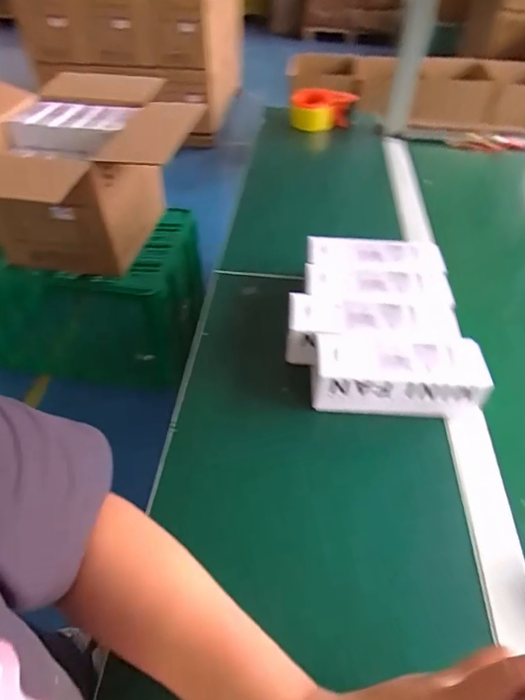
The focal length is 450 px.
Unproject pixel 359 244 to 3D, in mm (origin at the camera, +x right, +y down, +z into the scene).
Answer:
(129, -141, 598)

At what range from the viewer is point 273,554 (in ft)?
1.733

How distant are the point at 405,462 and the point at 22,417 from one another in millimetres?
410

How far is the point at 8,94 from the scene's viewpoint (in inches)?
46.31

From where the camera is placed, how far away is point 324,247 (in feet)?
1.972

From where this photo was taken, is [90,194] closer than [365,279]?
No

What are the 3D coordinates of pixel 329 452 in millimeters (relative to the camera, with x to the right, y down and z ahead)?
(79, 121, 528)

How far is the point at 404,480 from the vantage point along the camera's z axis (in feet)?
1.720

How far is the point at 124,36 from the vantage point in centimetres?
235.9

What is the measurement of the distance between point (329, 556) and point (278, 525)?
0.070 meters

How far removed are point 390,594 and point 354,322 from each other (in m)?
0.314

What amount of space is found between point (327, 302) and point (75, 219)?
0.885 meters

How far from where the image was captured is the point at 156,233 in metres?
1.393

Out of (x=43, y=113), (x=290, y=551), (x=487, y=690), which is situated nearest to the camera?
(x=487, y=690)

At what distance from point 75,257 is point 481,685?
1.302 meters

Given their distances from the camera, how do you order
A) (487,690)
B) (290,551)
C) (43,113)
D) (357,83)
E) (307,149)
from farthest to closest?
(357,83)
(43,113)
(307,149)
(290,551)
(487,690)

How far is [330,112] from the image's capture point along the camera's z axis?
0.981m

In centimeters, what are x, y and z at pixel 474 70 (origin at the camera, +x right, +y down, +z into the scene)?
(91.5, -120.9, 193.3)

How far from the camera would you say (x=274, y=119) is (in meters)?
1.017

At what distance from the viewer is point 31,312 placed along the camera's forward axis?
145.0 cm

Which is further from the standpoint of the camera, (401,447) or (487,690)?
(401,447)

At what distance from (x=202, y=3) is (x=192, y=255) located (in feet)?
4.247

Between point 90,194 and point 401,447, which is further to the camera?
point 90,194
